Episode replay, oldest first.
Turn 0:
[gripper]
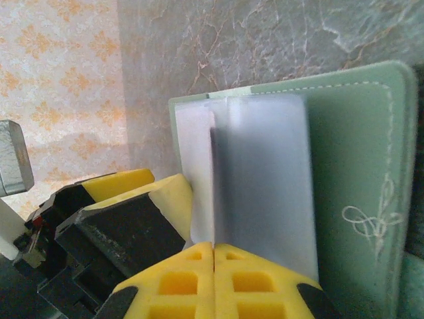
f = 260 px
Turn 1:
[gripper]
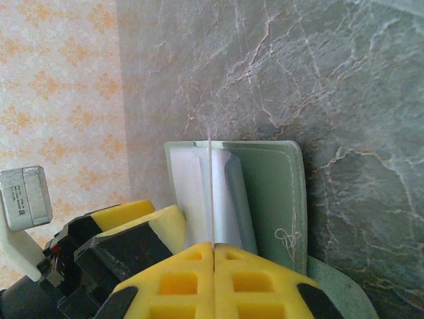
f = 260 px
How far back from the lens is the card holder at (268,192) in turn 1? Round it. 10 cm
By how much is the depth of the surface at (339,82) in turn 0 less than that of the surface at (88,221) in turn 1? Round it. 19 cm
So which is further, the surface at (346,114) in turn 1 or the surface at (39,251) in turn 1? the surface at (39,251) in turn 1
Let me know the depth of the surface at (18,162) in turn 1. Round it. 55 cm
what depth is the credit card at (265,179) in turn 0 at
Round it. 9 cm
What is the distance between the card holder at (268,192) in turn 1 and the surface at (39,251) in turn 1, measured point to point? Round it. 18 cm
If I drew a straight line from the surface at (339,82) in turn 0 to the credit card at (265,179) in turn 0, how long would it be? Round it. 4 cm
